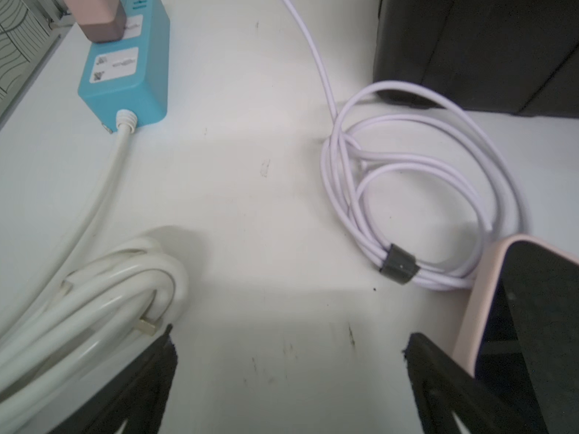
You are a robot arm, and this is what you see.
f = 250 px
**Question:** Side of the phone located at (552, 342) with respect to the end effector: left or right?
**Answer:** right

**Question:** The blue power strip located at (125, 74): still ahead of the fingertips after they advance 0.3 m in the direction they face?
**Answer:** no

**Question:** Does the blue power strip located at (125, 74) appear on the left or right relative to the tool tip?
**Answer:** left

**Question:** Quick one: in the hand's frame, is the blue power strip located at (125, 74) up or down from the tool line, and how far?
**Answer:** 0.088 m up

